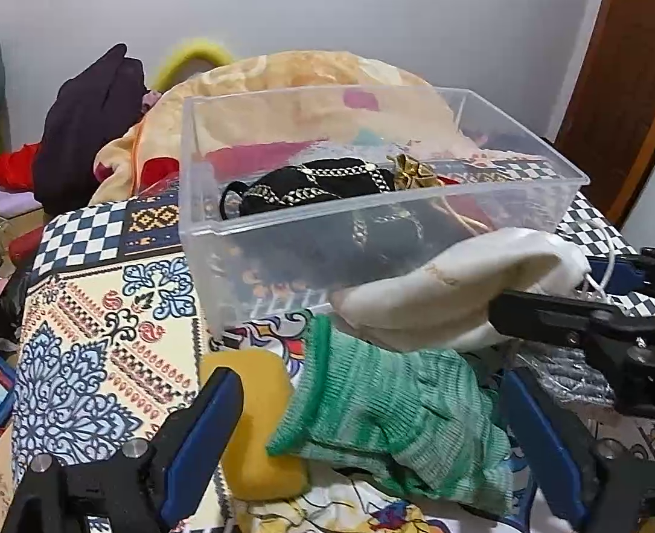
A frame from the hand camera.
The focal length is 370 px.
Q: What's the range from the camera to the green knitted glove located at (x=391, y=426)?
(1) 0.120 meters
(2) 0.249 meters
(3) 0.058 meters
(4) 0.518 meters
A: (1) 0.120 meters
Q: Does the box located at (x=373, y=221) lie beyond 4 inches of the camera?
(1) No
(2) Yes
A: (2) Yes
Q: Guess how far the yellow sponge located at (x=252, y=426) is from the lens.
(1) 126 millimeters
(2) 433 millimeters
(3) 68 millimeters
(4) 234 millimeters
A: (1) 126 millimeters
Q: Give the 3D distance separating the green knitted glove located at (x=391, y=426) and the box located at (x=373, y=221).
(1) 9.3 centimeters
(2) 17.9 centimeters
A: (1) 9.3 centimeters
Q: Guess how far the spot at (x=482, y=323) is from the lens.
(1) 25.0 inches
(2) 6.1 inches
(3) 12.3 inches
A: (2) 6.1 inches
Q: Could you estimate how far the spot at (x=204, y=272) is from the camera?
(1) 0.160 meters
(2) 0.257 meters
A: (1) 0.160 meters
